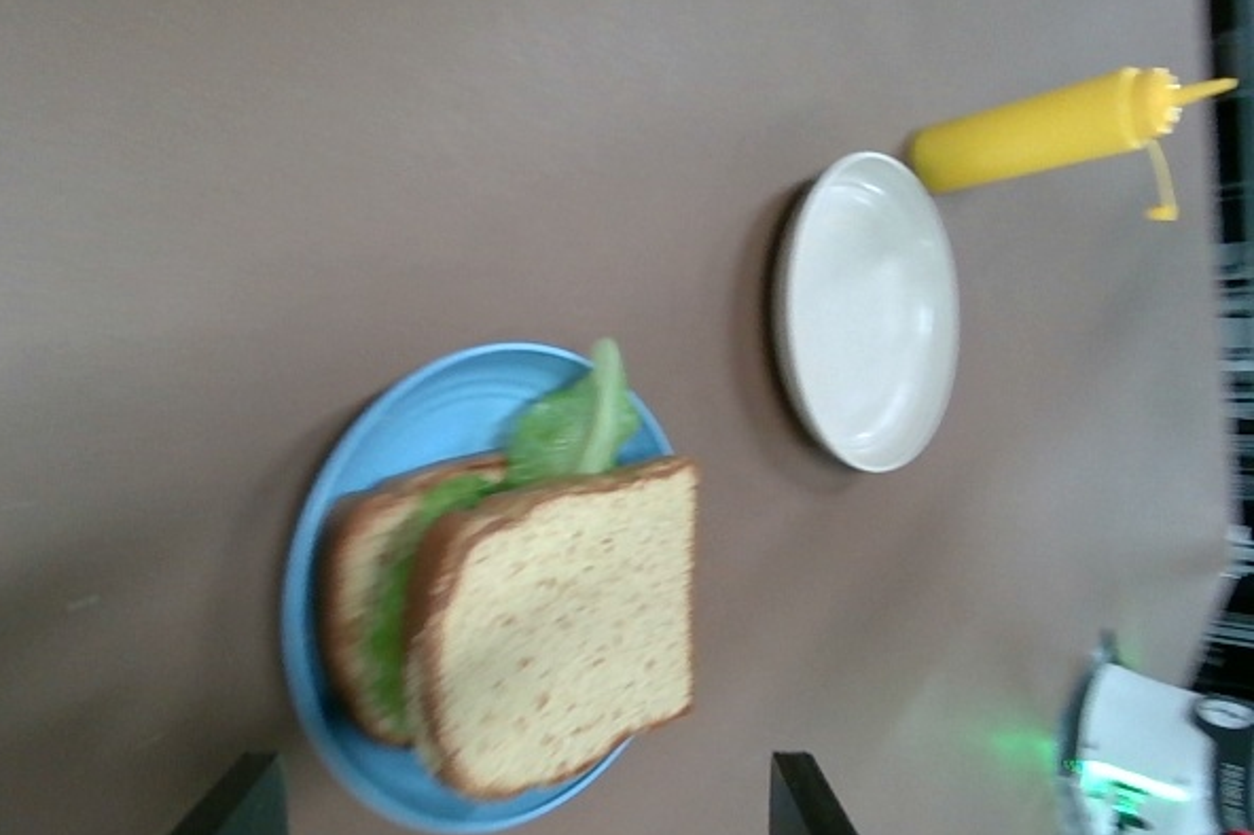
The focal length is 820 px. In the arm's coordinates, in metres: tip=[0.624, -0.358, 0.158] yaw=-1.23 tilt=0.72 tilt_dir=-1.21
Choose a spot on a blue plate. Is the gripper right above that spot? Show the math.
Blue plate: at (395, 441)
Going straight down, the gripper lands at: (238, 610)
Error right in the picture ≈ 0.061 m
Error up in the picture ≈ 0.058 m
Picture right, in the arm's axes = (cos(yaw), sin(yaw)) = (cos(-1.23), sin(-1.23)) = (0.334, -0.942)
Picture up, in the arm's axes = (-sin(yaw), cos(yaw)) = (0.942, 0.334)
Move = error right × picture right + error up × picture up = 0.061 × (0.334, -0.942) + 0.058 × (0.942, 0.334) = (0.075, -0.038) m
Target = tip + move = (0.624, -0.358) + (0.075, -0.038) = (0.699, -0.396) m
Length of the move = √(0.075² + (-0.038)²) = 0.084 m
Lined up (within 0.02 m)? 0.084 ≥ 0.02, so no
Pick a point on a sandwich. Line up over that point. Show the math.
Sandwich: at (556, 619)
Going straight down, the gripper lands at: (238, 610)
Error right in the picture ≈ 0.094 m
Error up in the picture ≈ -0.009 m
Picture right, in the arm's axes = (cos(yaw), sin(yaw)) = (cos(-1.23), sin(-1.23)) = (0.334, -0.942)
Picture up, in the arm's axes = (-sin(yaw), cos(yaw)) = (0.942, 0.334)
Move = error right × picture right + error up × picture up = 0.094 × (0.334, -0.942) + (-0.009) × (0.942, 0.334) = (0.023, -0.092) m
Target = tip + move = (0.624, -0.358) + (0.023, -0.092) = (0.647, -0.450) m
Length of the move = √(0.023² + (-0.092)²) = 0.095 m
Lined up before moving (within 0.02 m)? 0.095 ≥ 0.02, so no
